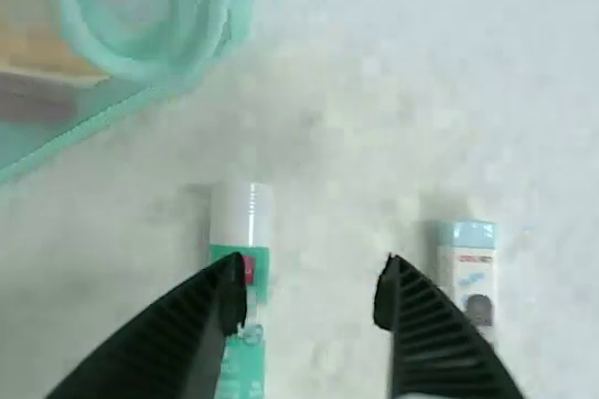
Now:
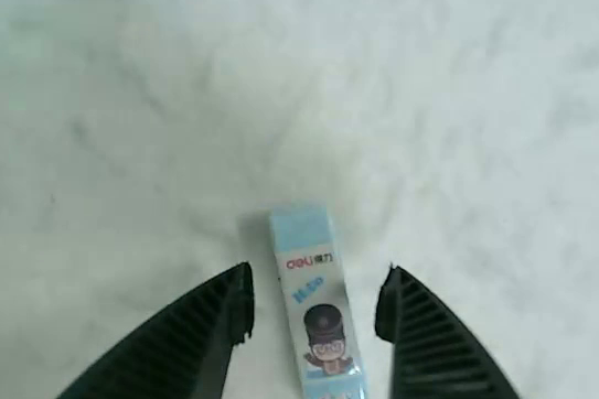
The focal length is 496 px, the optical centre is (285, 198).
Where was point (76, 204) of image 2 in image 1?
[299, 187]
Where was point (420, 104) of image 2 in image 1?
[575, 187]
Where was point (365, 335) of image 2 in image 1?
hidden
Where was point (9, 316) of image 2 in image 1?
hidden
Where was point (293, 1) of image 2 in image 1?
[499, 87]
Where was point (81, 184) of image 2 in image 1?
[306, 173]
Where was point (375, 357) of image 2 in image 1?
hidden
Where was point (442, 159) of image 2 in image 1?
[583, 233]
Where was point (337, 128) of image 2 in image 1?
[509, 187]
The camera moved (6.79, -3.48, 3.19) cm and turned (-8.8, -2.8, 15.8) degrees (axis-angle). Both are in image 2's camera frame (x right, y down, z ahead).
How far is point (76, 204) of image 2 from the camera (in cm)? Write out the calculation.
Match in image 1: (299, 187)
Lens distortion: small
Corrected for the turn = (299, 187) rotated by (8.8, 2.8, -15.8) degrees = (309, 104)
Shift in x = 309 - 76 = 233 px
Pixels from centre = 309 - 285 = 24 px
Depth = (focal length * move right - pixels from centre * move ahead) / shift = (496 * 6.79 - 24 * 3.19) / 233 = (3367.84 - 76.56) / 233 = 3291.28 / 233 = 14.1 cm
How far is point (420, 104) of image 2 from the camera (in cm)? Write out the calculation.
Match in image 1: (575, 187)
Lens distortion: small
Corrected for the turn = (575, 187) rotated by (8.8, 2.8, -15.8) degrees = (591, 22)
Shift in x = 591 - 420 = 171 px
Pixels from centre = 591 - 285 = 306 px
Depth = (focal length * move right - pixels from centre * move ahead) / shift = (496 * 6.79 - 306 * 3.19) / 171 = (3367.84 - 976.14) / 171 = 2391.7 / 171 = 14.0 cm
